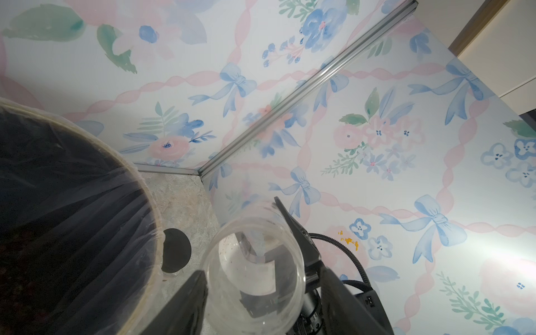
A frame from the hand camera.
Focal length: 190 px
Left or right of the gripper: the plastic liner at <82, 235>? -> Left, judging by the image.
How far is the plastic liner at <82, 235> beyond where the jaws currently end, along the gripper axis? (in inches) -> Around 5.1 in to go.
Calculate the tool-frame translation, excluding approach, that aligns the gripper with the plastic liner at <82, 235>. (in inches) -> Move the gripper 9.8 in left and 4.0 in down.
